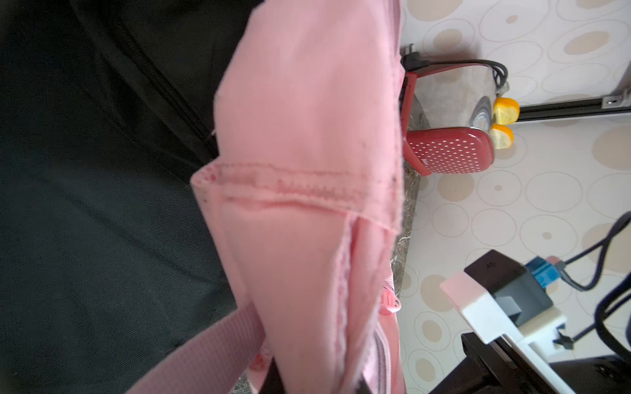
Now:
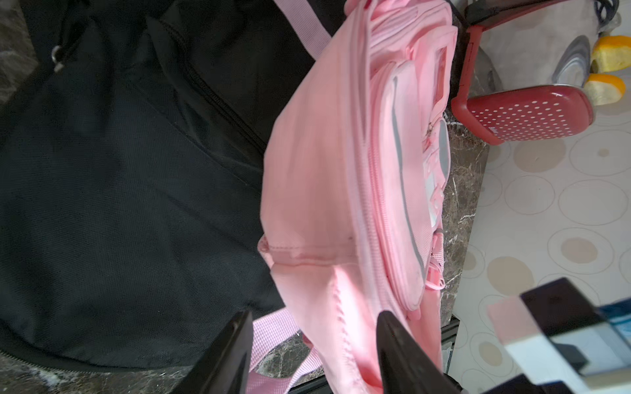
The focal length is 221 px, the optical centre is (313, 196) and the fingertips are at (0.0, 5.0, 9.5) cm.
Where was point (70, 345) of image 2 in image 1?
out of view
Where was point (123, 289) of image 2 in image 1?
out of view
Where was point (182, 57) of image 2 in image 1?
[108, 8]
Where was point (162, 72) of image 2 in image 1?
[77, 16]
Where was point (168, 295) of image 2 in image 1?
[42, 344]
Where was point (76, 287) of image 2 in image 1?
out of view
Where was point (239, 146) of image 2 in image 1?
[180, 133]
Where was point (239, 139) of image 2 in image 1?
[180, 126]
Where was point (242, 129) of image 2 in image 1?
[186, 116]
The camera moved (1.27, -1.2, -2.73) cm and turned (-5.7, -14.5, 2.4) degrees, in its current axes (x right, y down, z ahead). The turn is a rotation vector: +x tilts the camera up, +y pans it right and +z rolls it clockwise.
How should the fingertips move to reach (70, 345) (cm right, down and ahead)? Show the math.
Match in image 1: out of view, so can't triangulate
Estimated depth ~ 14.6 cm
Right of the camera ~ -16.2 cm
Down from the camera ~ 9.3 cm
From the fingertips = (right, down, depth) - fingertips = (-16.2, 9.3, 14.6) - (0.0, 5.0, 9.5) = (-16.2, 4.3, 5.1) cm
Would closing now pinch that exact spot? no
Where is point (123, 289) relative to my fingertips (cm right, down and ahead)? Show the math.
Match in image 1: out of view, so can't triangulate
Estimated depth ~ 16.9 cm
Right of the camera ~ -14.6 cm
Down from the camera ~ 6.7 cm
From the fingertips = (right, down, depth) - fingertips = (-14.6, 6.7, 16.9) - (0.0, 5.0, 9.5) = (-14.6, 1.7, 7.4) cm
Would closing now pinch that exact spot? no
